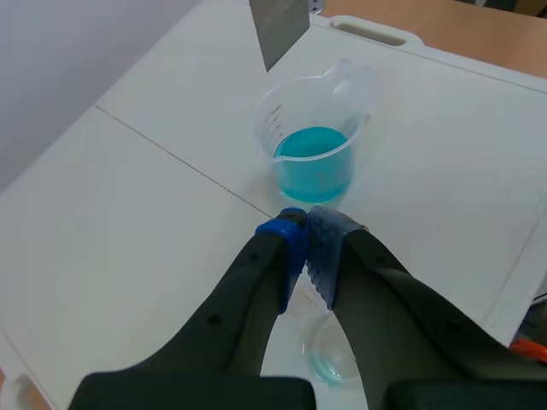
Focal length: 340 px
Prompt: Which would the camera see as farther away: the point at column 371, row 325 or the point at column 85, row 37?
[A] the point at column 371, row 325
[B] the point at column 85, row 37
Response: B

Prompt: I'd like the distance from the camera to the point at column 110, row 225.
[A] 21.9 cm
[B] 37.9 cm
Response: B

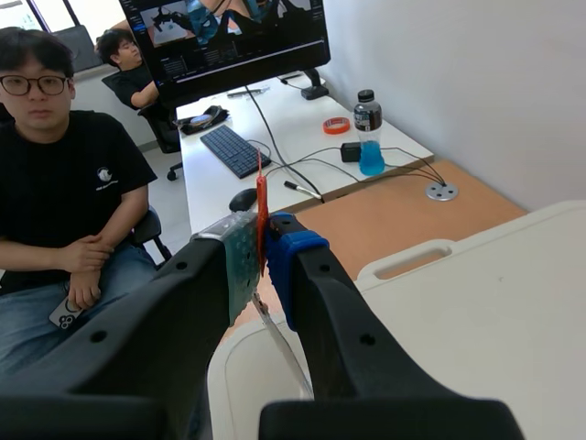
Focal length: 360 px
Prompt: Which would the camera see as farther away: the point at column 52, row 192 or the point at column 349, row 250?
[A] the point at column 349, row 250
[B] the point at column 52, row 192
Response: B

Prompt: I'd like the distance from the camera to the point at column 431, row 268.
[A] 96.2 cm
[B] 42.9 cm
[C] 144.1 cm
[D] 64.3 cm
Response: B

